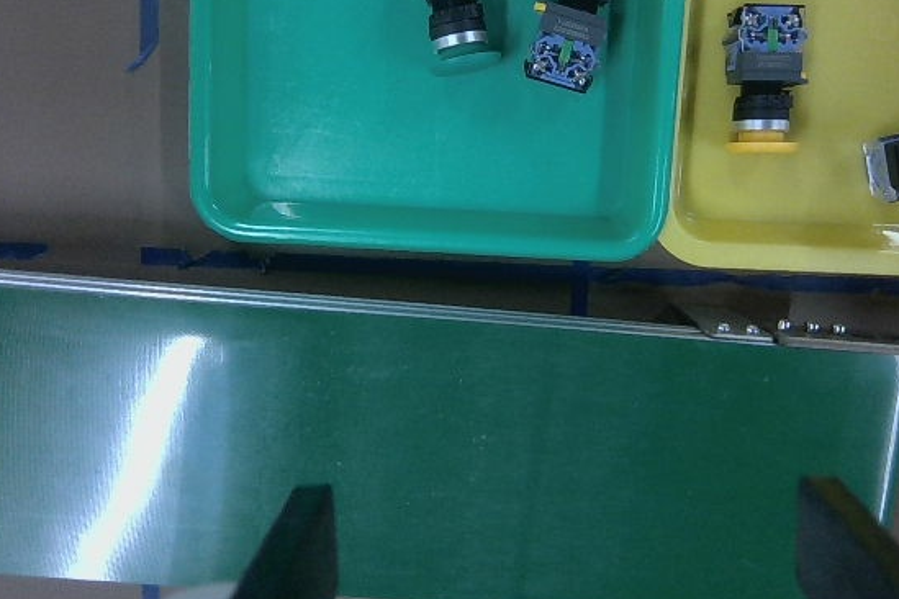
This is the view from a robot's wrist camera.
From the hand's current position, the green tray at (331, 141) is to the left.
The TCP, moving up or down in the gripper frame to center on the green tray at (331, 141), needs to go 7.4 cm up.
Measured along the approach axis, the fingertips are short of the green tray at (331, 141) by 26.8 cm.
